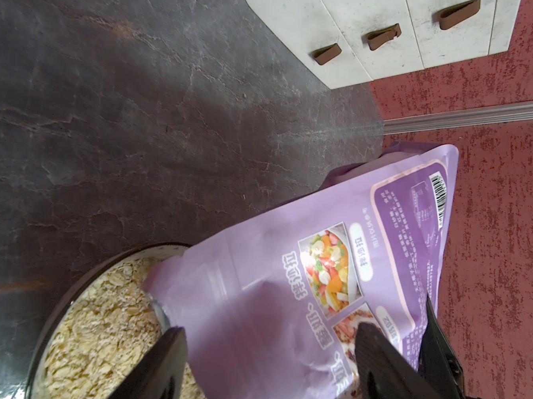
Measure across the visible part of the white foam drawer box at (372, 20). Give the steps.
True span ≈ 28.6 cm
Endpoints: (262, 20), (515, 20)
Apparent span = 515 - 262 = 253 px
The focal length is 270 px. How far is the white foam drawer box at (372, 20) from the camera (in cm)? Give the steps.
Distance from the camera = focal length × true span / apparent span = 270 × 28.6 / 253 = 30.5 cm
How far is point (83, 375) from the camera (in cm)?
13.9
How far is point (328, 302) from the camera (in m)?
0.136
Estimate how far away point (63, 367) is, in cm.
13.6
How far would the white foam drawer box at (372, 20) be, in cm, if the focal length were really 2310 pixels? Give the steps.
Distance from the camera = focal length × true span / apparent span = 2310 × 28.6 / 253 = 261.1 cm
